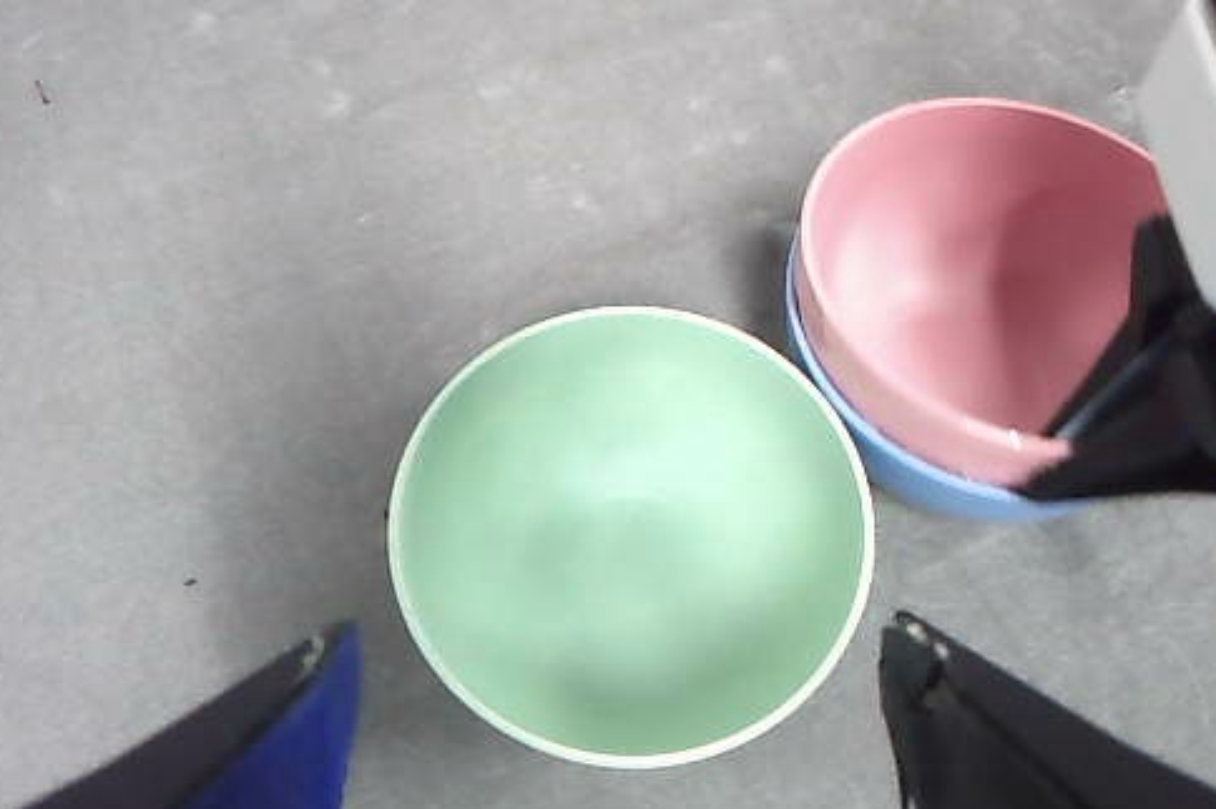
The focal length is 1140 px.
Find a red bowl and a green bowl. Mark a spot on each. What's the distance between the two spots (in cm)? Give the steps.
Red bowl: at (971, 282), depth ≈ 44.2 cm
Green bowl: at (631, 536), depth ≈ 42.4 cm
Difference in the image plane ≈ 16.3 cm
Depth difference = 44.2 - 42.4 = 1.8 cm
Straight-line distance = √(difference in the image plane² + depth difference²) = √(16.3² + 1.8²) = 16.4 cm
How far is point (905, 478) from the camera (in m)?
0.375
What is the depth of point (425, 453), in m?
0.367
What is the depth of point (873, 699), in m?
0.405
